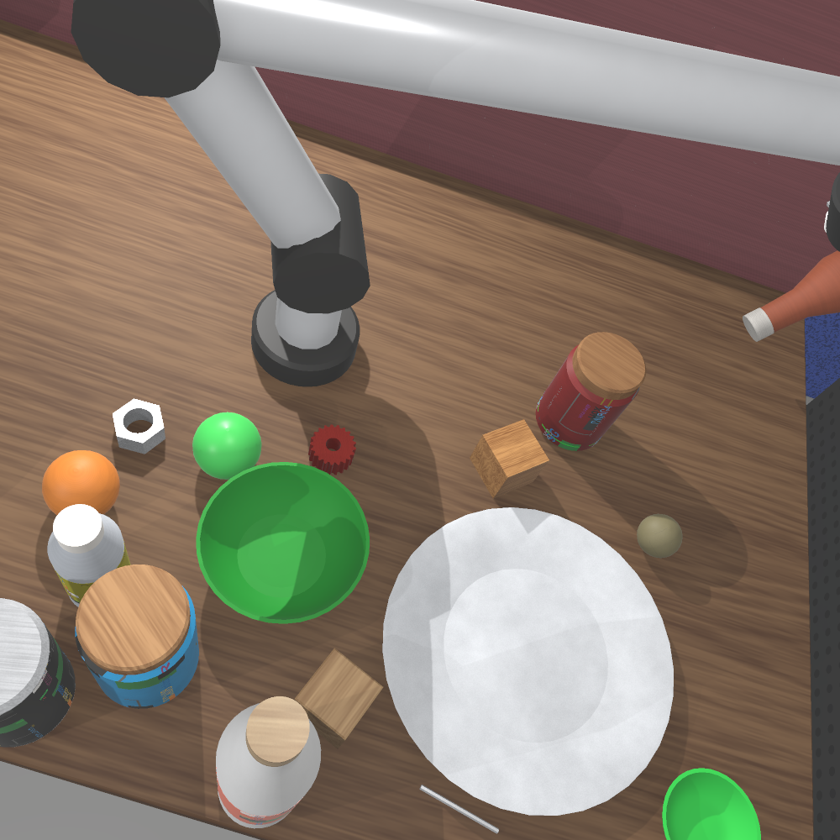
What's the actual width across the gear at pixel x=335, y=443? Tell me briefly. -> Edge to edge, the gear at pixel x=335, y=443 spans 0.039 meters.
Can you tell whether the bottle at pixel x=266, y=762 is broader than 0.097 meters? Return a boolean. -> false
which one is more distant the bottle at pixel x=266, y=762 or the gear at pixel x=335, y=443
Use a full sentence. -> Depth comparison of the bottle at pixel x=266, y=762 and the gear at pixel x=335, y=443: the farther is the gear.
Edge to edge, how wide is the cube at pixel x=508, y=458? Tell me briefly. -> The cube at pixel x=508, y=458 is approximately 0.061 meters in width.
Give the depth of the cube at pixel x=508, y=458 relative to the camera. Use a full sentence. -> The depth at the cube at pixel x=508, y=458 is 0.706 meters.
